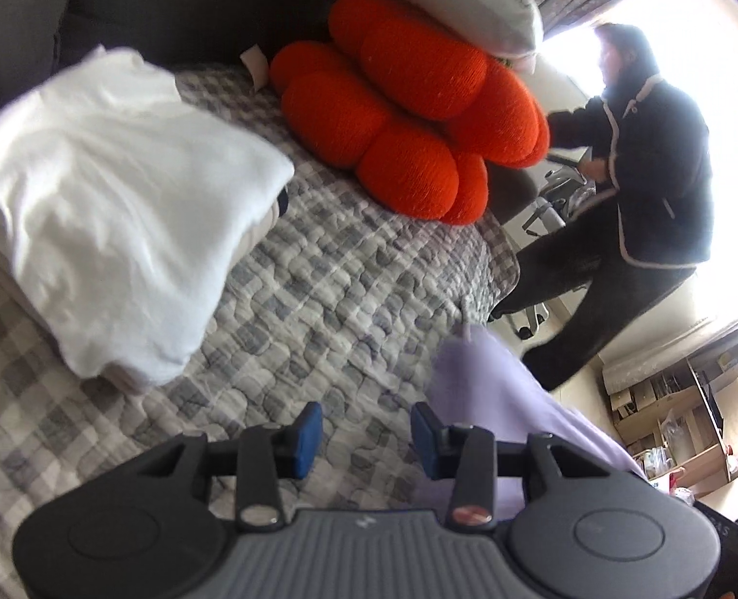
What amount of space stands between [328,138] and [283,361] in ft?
0.84

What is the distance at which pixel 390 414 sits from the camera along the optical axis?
0.805ft

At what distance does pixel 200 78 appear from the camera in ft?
1.08

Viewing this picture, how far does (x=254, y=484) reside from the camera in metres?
0.07

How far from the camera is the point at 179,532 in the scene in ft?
0.16

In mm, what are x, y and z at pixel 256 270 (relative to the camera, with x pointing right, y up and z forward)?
(-79, 21, 247)

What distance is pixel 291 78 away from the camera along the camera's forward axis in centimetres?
37.7

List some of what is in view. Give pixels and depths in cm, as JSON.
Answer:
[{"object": "quilt", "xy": [321, 298], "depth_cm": 26.9}, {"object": "folded white garment", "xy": [112, 201], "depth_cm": 13.3}, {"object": "orange petal-shaped cushion", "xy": [413, 104], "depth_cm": 36.1}]

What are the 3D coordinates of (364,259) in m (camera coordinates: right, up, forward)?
(-0.004, 0.036, 0.327)

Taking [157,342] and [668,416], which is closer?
[157,342]

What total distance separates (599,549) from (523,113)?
17.05 inches

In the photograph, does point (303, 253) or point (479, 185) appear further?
point (479, 185)

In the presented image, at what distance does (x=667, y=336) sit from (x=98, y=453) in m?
2.85

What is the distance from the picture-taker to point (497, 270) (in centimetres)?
68.9

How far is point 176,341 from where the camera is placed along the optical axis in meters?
0.13

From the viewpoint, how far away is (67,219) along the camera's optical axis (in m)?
0.11

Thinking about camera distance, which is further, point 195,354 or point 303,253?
point 303,253

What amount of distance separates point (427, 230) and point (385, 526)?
44.1cm
